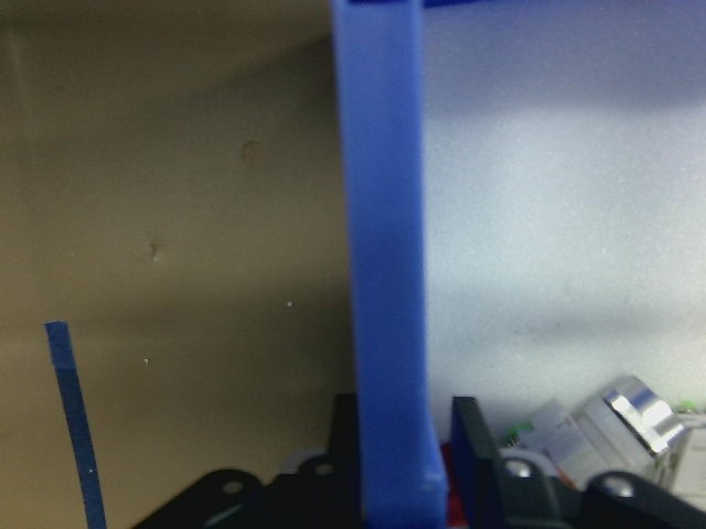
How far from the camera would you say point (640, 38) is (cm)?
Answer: about 17.8 cm
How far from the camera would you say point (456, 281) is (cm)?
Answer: about 20.2 cm
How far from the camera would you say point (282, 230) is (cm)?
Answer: about 21.1 cm
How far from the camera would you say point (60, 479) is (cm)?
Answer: about 24.3 cm
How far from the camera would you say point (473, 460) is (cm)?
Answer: about 12.7 cm
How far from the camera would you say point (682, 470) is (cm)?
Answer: about 19.6 cm
